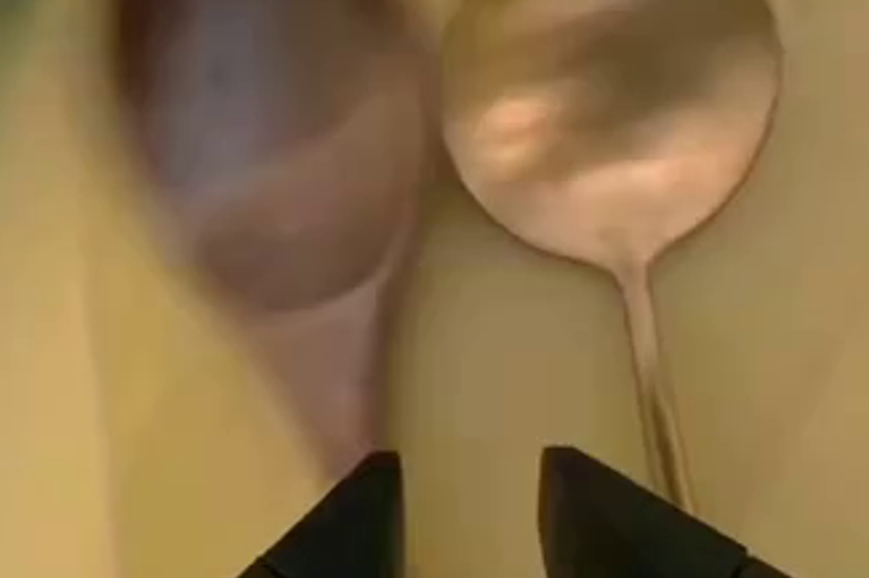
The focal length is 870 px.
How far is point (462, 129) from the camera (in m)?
0.136
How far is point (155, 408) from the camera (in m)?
0.157
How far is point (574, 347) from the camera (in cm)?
14.2
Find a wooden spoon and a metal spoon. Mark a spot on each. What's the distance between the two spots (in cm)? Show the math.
Wooden spoon: pixel (270, 134), depth: about 13.2 cm
Metal spoon: pixel (614, 57), depth: about 12.9 cm
Gap across the image: about 5.3 cm
Depth gap = 13.2 - 12.9 = 0.3 cm
Total distance = sqrt(gap across the image^2 + depth gap^2) = sqrt(5.3^2 + 0.3^2) = 5.3 cm
